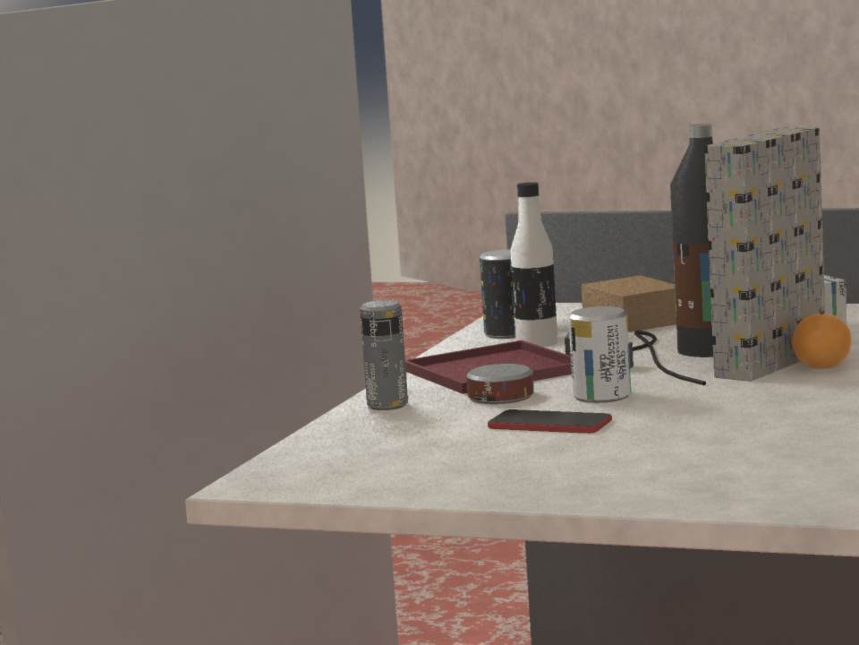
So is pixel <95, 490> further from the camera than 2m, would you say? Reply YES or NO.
YES.

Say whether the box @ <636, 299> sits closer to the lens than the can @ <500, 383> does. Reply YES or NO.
NO.

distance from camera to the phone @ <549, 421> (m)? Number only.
2.43

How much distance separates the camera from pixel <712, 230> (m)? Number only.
2.59

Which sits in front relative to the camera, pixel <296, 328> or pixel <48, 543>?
pixel <48, 543>

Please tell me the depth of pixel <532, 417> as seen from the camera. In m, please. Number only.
2.46

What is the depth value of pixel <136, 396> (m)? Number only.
2.61

